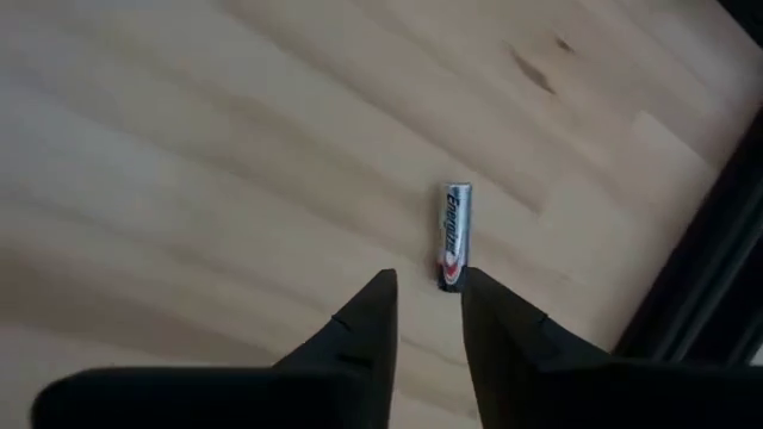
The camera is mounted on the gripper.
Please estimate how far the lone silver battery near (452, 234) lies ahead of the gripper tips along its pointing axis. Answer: about 70 mm
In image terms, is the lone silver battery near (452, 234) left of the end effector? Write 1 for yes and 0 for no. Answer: 0
